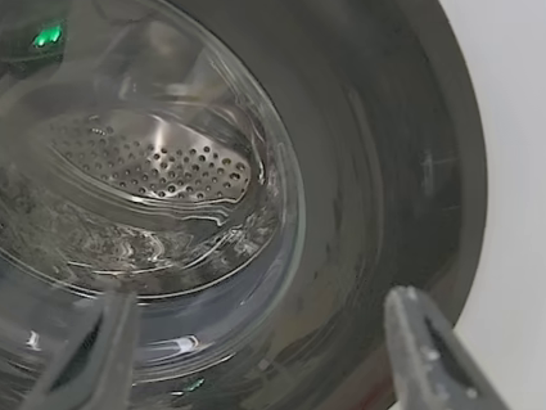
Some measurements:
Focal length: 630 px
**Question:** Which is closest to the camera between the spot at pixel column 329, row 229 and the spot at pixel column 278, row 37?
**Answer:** The spot at pixel column 278, row 37.

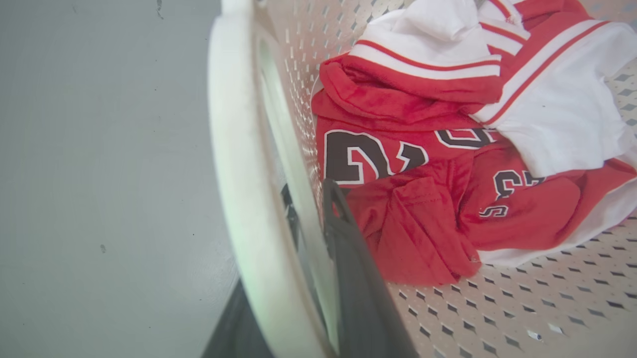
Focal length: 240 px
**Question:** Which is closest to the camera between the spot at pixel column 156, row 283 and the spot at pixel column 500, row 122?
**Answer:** The spot at pixel column 500, row 122.

